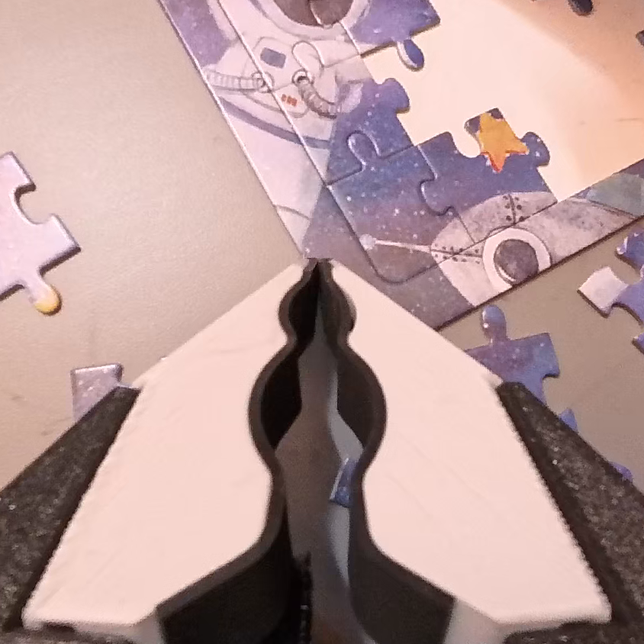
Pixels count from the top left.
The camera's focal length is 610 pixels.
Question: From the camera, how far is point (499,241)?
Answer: 16.4 centimetres

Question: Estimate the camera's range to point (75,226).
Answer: 15.4 centimetres

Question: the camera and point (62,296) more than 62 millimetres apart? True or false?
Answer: true

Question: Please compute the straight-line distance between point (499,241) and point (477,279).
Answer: 1.3 centimetres

